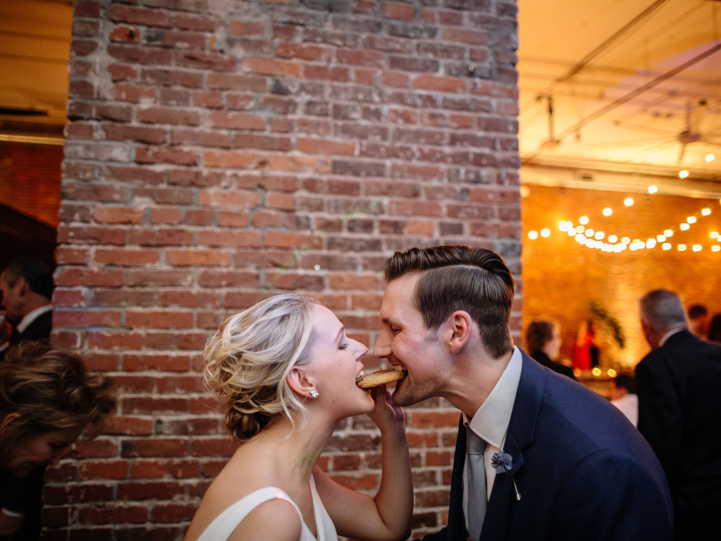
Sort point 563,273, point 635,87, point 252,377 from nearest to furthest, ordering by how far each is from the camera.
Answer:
point 252,377
point 635,87
point 563,273

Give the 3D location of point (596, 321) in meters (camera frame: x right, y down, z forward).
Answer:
(5.38, 1.15, 9.80)

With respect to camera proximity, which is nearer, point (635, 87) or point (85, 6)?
point (85, 6)

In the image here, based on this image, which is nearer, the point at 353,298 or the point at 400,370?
the point at 400,370

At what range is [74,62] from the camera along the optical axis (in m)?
2.22

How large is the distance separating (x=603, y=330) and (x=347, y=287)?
9.41 metres

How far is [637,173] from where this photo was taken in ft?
30.2

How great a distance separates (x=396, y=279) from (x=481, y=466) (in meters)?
0.74

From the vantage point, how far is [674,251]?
1033 cm

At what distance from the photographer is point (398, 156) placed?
92.6 inches

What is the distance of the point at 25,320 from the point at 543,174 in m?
8.76

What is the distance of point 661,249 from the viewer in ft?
33.7

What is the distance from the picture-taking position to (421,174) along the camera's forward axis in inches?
92.8

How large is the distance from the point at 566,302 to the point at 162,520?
9673 millimetres

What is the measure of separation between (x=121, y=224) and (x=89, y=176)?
28 centimetres

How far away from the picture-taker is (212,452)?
214 cm

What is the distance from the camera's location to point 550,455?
4.09 feet

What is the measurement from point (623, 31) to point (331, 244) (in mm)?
4491

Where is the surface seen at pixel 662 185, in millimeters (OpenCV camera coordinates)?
(6510, -1827, 9195)

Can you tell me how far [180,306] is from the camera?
2.18m

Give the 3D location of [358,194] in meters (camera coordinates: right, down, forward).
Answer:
(-0.01, -0.40, 2.31)

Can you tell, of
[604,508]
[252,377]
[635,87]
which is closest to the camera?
[604,508]

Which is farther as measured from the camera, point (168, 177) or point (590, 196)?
point (590, 196)
